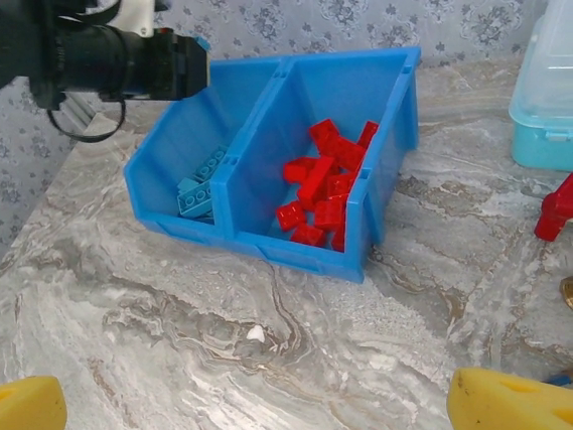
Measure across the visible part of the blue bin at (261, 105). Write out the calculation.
True size ~ 24.6 cm
Opposite edges: (246, 254), (296, 56)
Size in pixels = sqrt((296 - 246)**2 + (254 - 56)**2) = 204 px
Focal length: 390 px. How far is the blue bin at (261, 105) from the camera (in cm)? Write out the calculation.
Distance = focal length * true size / size in pixels = 390 * 24.6 / 204 = 47.0 cm
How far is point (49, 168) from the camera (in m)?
0.828
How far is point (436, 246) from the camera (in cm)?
40.2
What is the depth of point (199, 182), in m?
0.568
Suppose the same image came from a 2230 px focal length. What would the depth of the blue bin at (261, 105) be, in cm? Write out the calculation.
Distance = focal length * true size / size in pixels = 2230 * 24.6 / 204 = 268.9 cm
